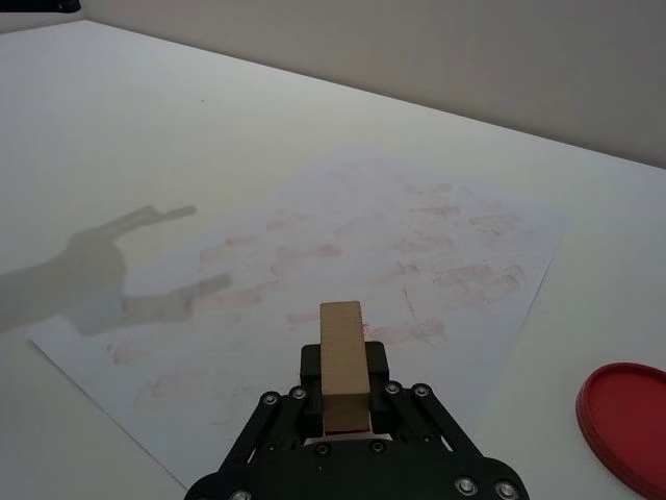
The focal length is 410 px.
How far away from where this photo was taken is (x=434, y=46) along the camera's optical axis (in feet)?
1.424

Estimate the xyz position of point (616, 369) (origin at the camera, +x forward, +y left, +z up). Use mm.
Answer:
(208, -146, -61)

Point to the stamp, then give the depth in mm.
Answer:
[341, 353], 161 mm

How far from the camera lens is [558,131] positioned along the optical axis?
415 mm

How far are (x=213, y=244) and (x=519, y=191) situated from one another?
9.96 inches

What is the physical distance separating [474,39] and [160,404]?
0.424 m

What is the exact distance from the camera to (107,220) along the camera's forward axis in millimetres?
301

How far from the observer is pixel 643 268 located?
27.8 centimetres

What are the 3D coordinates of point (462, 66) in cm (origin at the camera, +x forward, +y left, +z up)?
(43.2, -14.0, 19.5)

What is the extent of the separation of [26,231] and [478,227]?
12.87 inches

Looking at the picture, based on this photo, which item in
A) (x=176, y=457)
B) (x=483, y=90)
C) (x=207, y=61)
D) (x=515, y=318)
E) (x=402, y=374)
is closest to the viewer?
(x=176, y=457)

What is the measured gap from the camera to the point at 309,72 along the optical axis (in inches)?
21.08

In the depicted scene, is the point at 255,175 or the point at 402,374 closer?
the point at 402,374

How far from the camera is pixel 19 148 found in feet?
1.249

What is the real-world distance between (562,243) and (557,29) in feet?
0.697

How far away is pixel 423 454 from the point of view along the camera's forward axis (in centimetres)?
10.7

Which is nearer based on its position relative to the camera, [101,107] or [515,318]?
[515,318]

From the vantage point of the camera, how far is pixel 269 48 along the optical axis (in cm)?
54.9
